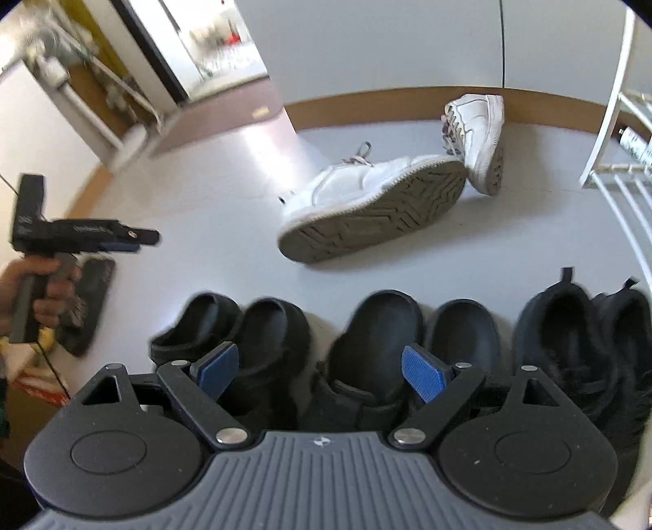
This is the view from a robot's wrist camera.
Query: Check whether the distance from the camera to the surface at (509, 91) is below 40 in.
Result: Yes.
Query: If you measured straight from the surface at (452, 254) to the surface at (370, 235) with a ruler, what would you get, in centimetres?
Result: 12.5 cm.
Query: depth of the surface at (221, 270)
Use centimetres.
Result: 53.7 cm.
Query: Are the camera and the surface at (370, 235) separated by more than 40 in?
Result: No.
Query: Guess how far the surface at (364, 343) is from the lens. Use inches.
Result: 14.0 in.
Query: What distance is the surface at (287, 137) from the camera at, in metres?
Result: 0.697 m.
